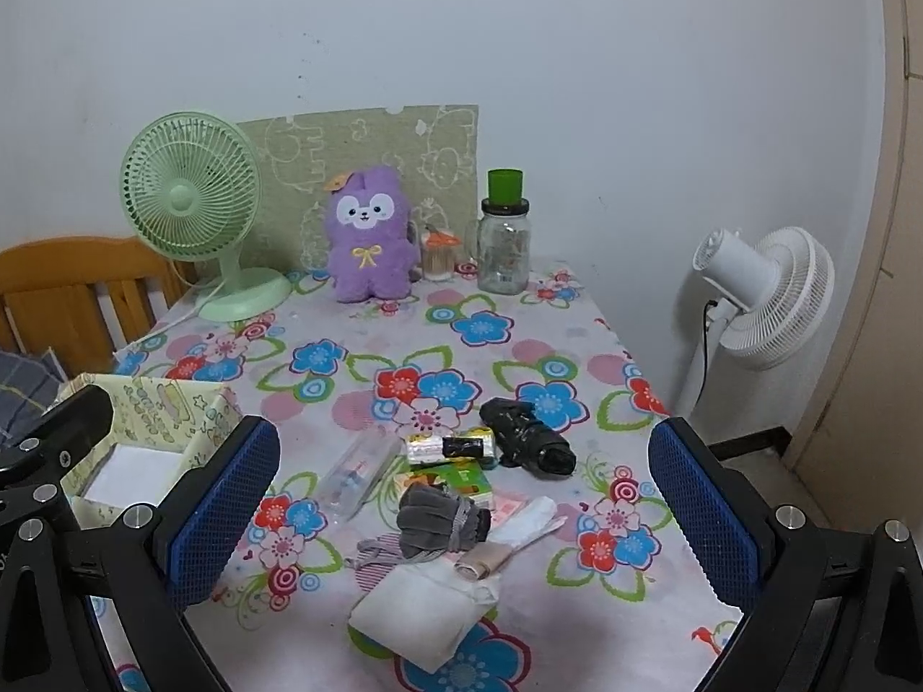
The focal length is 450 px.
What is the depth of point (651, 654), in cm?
20.3
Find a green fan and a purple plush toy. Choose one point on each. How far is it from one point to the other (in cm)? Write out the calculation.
Green fan: at (192, 185), depth ~ 48.9 cm
Purple plush toy: at (372, 257), depth ~ 65.5 cm
Gap across the image ~ 23.3 cm
Depth gap = 65.5 - 48.9 = 16.6 cm
Straight-line distance = sqrt(gap across the image**2 + depth gap**2) = sqrt(23.3**2 + 16.6**2) = 28.6 cm
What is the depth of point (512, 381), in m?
0.494
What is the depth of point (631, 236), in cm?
82.0
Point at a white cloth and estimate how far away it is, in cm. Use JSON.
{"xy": [421, 612], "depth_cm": 23.2}
